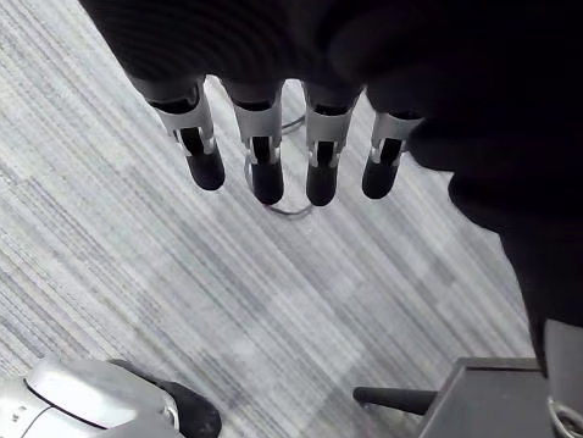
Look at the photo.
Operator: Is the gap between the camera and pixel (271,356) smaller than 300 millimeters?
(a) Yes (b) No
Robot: b
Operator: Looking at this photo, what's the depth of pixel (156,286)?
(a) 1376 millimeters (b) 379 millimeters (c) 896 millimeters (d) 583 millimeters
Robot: d
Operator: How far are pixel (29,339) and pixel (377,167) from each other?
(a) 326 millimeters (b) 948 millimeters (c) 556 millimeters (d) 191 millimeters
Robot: c
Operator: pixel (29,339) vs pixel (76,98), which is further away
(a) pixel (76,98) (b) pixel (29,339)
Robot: a
